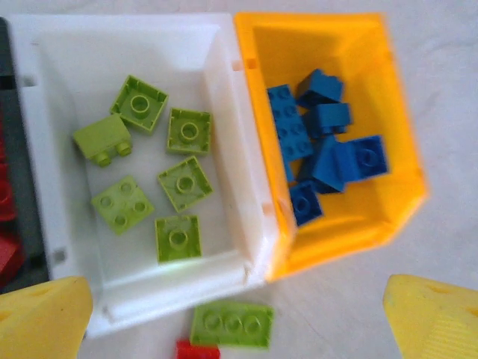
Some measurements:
In image coordinates, the small green brick at <184, 182> lies on the following side of the gripper: left.
For the blue brick at <306, 206> to get to the small green brick at <184, 182>, it must be dragged across the image to the left.
Horizontal move in the image needed to bring the lime green lego at <123, 206> to the blue brick at <306, 206>: right.
